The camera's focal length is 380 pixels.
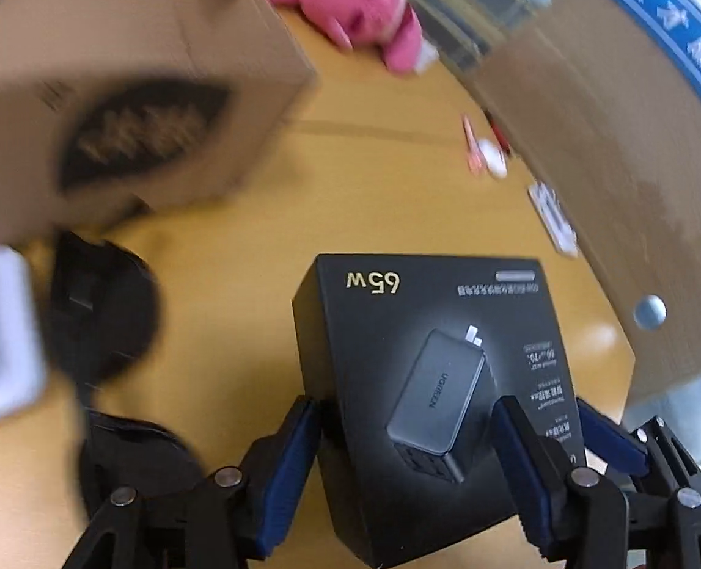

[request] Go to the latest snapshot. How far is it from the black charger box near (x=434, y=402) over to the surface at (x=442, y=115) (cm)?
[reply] 43.3cm
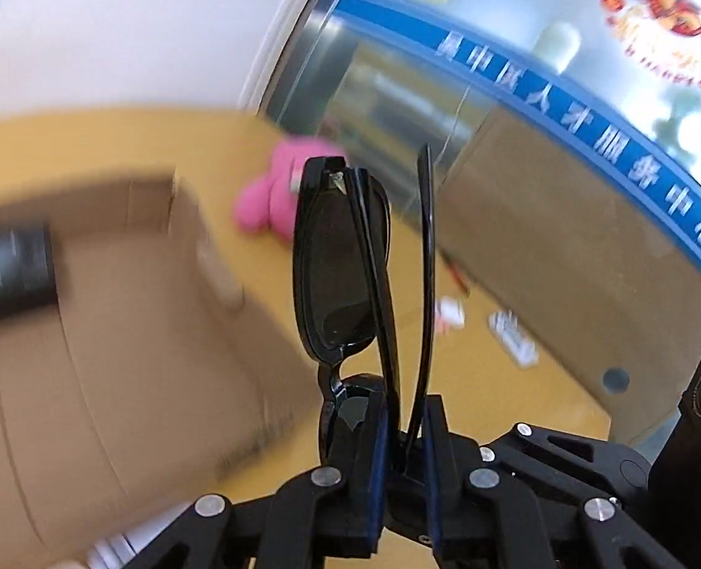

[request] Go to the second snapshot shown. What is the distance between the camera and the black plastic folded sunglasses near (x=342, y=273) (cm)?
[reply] 12.8cm
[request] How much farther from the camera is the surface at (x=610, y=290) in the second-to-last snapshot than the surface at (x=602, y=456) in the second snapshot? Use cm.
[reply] 38.4cm
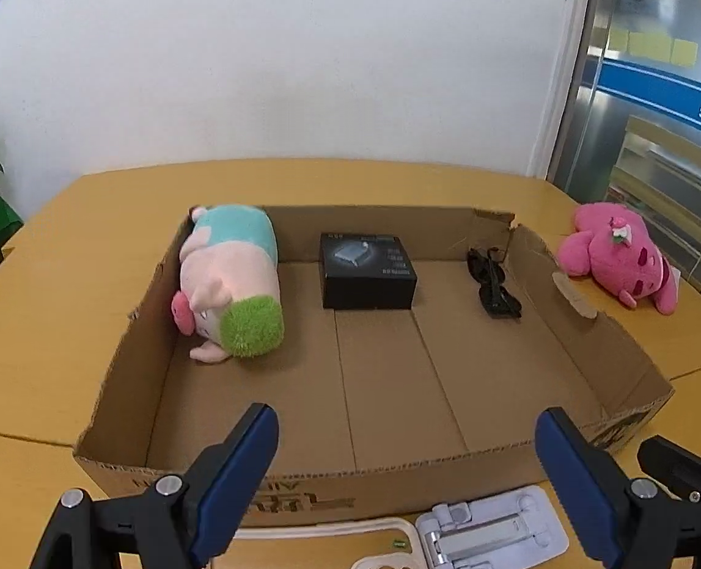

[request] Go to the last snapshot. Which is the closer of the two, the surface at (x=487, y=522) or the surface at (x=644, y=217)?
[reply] the surface at (x=487, y=522)
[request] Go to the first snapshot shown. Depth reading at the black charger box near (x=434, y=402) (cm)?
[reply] 10.9cm
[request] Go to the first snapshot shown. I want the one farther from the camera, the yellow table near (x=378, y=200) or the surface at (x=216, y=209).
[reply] the yellow table near (x=378, y=200)
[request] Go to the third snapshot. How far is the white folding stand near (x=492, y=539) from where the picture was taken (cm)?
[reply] 19.4cm
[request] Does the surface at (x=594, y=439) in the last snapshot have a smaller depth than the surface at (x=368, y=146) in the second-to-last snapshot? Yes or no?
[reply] yes
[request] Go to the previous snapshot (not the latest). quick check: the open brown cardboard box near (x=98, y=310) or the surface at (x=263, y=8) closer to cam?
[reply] the open brown cardboard box near (x=98, y=310)
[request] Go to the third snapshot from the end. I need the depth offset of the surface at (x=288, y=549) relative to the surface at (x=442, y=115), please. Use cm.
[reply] -31.9cm
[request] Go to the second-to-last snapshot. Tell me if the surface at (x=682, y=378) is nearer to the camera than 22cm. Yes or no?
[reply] no
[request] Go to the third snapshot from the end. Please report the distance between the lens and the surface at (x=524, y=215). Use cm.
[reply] 43.5cm
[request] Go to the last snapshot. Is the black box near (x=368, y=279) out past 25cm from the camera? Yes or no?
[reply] yes
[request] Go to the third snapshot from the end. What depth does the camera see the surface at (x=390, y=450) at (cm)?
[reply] 10.4cm
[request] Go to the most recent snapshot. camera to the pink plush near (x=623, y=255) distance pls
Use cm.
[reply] 44.7cm
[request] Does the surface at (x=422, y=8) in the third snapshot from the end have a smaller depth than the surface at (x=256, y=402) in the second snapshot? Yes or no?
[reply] no
